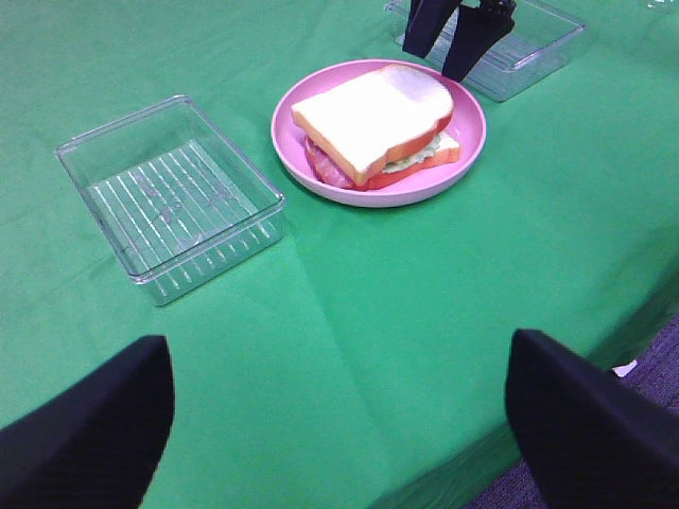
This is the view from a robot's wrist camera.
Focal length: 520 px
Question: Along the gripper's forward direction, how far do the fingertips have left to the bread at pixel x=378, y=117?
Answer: 39.2 cm.

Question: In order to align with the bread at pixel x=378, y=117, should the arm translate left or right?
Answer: Right.

